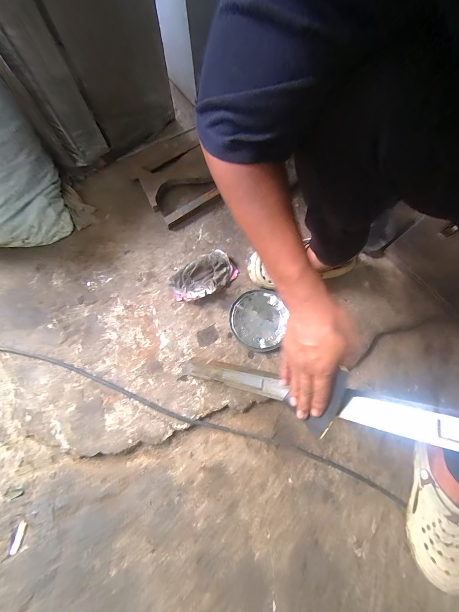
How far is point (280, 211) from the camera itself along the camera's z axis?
0.25m

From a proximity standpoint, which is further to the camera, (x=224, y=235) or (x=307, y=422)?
(x=224, y=235)

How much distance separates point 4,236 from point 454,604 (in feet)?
4.27

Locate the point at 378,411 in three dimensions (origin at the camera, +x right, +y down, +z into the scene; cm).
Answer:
(17.0, 12.1, 27.2)

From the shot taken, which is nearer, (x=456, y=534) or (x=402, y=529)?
(x=456, y=534)

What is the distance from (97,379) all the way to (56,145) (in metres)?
0.65

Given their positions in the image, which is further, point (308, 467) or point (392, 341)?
point (392, 341)

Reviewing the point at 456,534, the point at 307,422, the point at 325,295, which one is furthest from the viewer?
the point at 456,534

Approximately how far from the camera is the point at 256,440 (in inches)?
21.19

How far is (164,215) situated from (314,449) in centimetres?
72.1

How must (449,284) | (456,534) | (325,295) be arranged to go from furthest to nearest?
(449,284), (456,534), (325,295)

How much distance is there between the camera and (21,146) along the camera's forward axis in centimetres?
57.4

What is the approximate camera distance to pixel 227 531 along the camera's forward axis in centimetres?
49.2

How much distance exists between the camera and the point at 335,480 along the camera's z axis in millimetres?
517

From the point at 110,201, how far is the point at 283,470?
0.85 metres

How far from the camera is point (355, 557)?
0.48m

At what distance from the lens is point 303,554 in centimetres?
47.9

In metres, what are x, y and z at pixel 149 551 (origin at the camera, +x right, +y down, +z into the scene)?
(-0.164, 0.502, 0.485)

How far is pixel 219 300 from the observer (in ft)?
2.03

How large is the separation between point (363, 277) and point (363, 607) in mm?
688

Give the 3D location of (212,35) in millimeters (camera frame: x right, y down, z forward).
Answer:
(-14, -221, 194)

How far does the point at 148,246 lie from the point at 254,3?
58.3cm

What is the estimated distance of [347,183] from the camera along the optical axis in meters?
0.25
